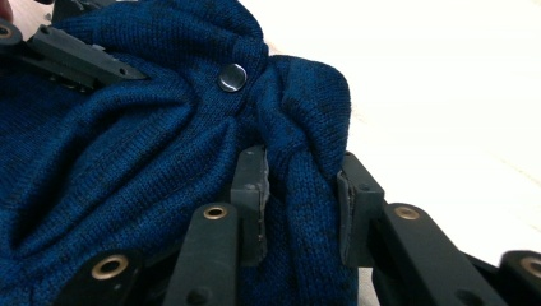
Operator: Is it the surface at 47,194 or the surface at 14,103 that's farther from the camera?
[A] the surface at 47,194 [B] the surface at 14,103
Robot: B
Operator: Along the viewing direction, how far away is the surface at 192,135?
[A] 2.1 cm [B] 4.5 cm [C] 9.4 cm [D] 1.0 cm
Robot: C
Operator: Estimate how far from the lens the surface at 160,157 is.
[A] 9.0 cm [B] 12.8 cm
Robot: A
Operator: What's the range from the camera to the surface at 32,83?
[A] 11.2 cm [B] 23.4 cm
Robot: A
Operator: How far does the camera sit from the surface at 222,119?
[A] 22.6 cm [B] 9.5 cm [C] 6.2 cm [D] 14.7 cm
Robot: B
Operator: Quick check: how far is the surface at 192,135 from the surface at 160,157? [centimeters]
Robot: 1.2 cm
